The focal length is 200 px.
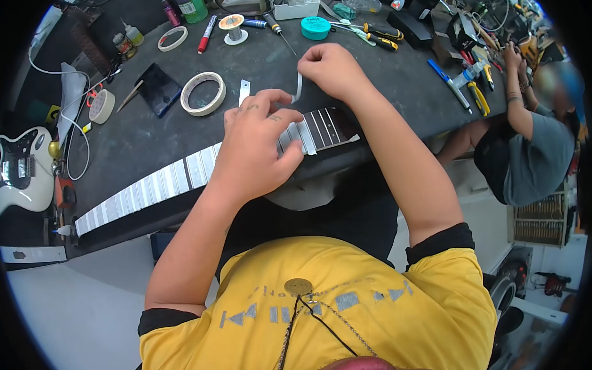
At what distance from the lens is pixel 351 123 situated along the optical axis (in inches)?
12.31

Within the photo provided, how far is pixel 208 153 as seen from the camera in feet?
0.93

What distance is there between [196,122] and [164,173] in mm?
113

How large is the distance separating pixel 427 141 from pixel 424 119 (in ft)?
3.14

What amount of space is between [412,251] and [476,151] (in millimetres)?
918

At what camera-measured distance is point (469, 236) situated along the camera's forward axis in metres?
0.21

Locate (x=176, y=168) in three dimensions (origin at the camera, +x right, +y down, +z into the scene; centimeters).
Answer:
(-19.2, -2.6, 27.5)

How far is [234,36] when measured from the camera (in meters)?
0.32

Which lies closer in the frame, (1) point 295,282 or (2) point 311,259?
(1) point 295,282

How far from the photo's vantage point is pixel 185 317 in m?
0.20

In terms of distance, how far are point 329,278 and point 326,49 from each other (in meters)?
0.36

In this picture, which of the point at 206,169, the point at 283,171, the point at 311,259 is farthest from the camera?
the point at 311,259

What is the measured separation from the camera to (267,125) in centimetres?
22.3

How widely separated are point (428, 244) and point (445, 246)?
31mm

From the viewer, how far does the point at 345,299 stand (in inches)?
9.09

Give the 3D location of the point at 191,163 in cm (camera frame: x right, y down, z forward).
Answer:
(-16.4, -3.4, 27.8)

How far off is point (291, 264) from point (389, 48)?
52.2 cm

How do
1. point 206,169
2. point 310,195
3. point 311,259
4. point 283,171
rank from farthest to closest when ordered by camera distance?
point 310,195 > point 311,259 > point 206,169 > point 283,171

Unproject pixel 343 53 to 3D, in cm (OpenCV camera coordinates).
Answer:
(7.1, -19.4, 23.6)

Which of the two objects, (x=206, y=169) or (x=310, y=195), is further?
(x=310, y=195)

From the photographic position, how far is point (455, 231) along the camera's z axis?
21.6cm

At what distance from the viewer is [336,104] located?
12.19 inches
